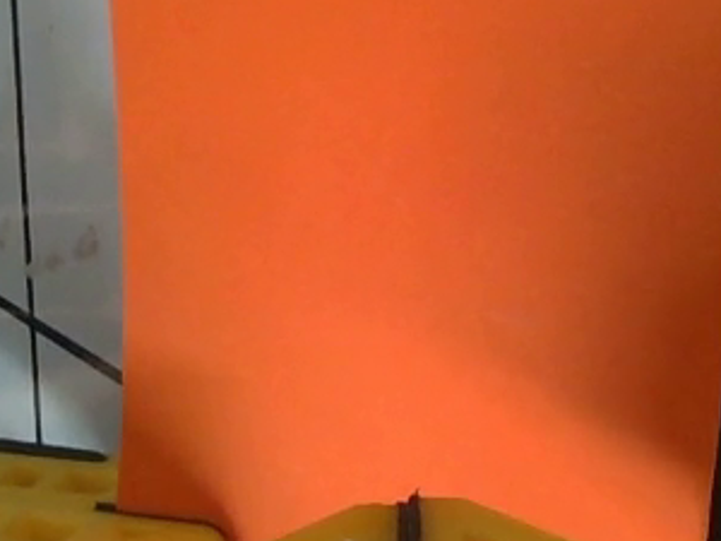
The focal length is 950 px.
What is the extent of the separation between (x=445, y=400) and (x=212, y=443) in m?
0.042

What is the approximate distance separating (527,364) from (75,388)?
16.1 centimetres

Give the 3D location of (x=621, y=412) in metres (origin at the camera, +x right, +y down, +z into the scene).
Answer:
(0.033, 0.018, 0.119)

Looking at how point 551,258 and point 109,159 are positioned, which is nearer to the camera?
point 551,258

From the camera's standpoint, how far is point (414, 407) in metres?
0.136

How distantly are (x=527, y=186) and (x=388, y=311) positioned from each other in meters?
0.028

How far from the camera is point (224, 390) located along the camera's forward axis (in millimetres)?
151

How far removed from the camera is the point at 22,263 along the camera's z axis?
264 millimetres

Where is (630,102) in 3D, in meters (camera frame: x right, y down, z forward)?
(0.032, -0.020, 0.110)

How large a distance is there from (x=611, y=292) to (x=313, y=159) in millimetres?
45

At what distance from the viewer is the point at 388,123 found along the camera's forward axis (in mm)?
128

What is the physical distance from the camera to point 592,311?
119mm

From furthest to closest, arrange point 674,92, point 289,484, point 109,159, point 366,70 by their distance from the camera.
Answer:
point 109,159, point 289,484, point 366,70, point 674,92

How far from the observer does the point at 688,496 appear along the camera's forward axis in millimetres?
117

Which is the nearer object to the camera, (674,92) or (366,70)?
(674,92)

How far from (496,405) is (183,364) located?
0.053 meters

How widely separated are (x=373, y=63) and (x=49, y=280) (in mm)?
155

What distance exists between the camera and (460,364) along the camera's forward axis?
131 millimetres

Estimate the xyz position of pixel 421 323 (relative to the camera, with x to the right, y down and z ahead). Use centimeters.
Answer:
(0.9, 0.7, 13.2)

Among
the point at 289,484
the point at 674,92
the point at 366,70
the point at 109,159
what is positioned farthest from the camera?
the point at 109,159

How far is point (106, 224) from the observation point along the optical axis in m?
0.224

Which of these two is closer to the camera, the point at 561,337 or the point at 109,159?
the point at 561,337

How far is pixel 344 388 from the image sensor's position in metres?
0.141
